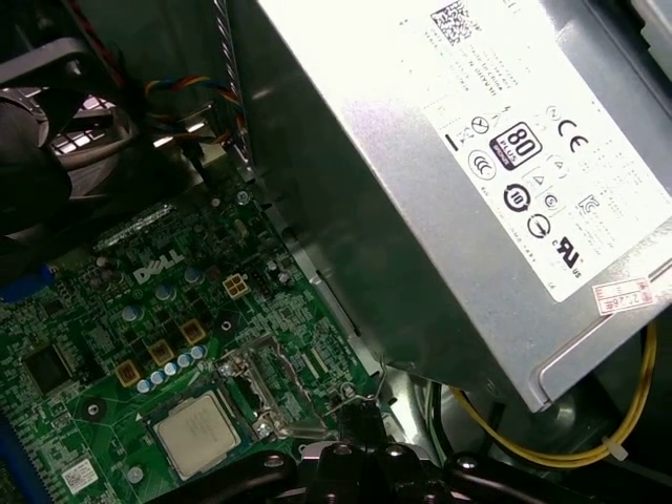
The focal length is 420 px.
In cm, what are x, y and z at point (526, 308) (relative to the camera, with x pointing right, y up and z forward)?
(4.3, -1.2, 9.3)

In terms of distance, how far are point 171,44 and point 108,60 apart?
2.5 centimetres

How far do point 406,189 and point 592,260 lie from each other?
4.7 centimetres

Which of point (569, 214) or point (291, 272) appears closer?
point (569, 214)

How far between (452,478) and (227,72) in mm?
155

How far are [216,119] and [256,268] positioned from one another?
80 mm

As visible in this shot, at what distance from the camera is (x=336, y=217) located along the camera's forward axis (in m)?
0.142

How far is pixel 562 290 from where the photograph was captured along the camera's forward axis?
0.094 m

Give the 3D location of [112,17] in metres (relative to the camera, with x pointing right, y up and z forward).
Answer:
(-0.070, 0.075, 0.128)

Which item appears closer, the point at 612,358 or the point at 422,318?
the point at 422,318

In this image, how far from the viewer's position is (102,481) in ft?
0.657

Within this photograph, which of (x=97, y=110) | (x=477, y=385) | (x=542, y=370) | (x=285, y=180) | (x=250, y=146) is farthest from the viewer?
(x=250, y=146)

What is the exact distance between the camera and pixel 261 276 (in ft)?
0.728

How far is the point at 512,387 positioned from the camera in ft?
0.298

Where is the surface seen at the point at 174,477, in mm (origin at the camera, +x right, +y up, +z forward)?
(-80, -109, 203)

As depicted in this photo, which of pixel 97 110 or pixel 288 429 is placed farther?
pixel 288 429

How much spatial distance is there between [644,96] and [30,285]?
0.260 m

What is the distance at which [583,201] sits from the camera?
9.9 cm

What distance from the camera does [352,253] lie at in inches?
5.94

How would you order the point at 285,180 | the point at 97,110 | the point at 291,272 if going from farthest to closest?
1. the point at 291,272
2. the point at 285,180
3. the point at 97,110

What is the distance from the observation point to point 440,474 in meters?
0.102

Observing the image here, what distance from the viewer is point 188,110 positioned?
0.194 metres

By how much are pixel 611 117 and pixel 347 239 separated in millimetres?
85
